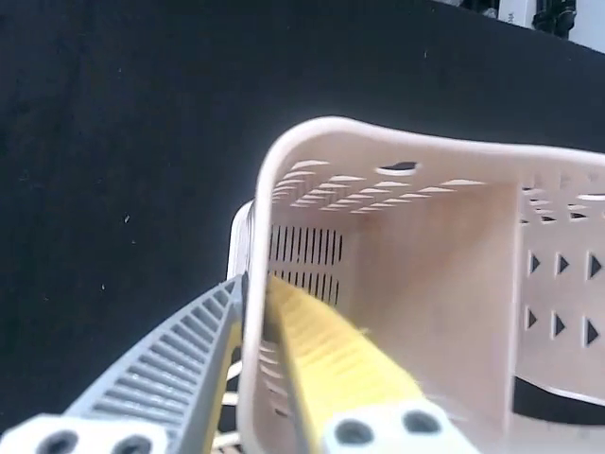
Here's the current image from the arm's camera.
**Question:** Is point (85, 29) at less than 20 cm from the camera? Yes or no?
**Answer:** No.

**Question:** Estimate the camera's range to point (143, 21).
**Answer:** 29.6 cm.

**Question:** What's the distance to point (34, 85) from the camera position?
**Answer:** 27.9 cm.

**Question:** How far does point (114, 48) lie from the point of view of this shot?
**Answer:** 29.1 cm.

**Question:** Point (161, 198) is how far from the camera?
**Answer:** 28.7 cm.

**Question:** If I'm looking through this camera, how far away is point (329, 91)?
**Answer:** 32.5 cm.

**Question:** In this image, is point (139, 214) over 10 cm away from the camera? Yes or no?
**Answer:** Yes.

